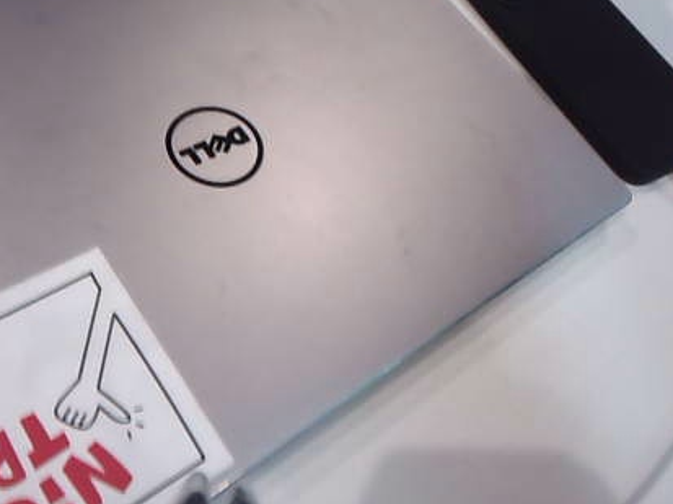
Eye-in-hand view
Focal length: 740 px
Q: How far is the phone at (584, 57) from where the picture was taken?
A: 40.6 centimetres
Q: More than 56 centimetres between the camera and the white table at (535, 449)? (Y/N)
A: N
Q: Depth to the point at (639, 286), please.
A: 35.4 centimetres
